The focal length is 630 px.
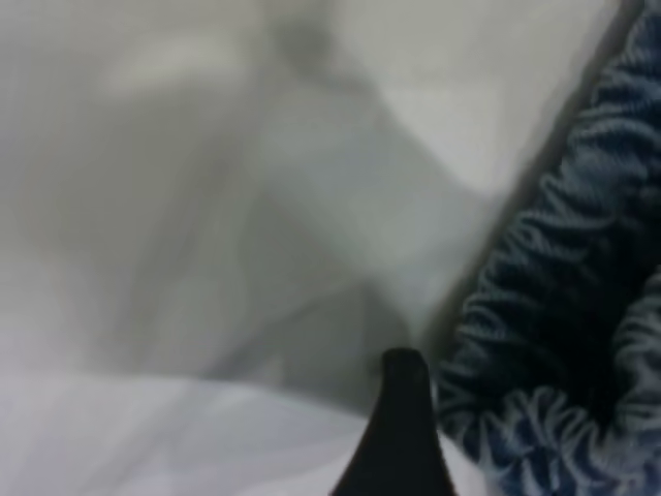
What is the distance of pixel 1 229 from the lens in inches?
4.43
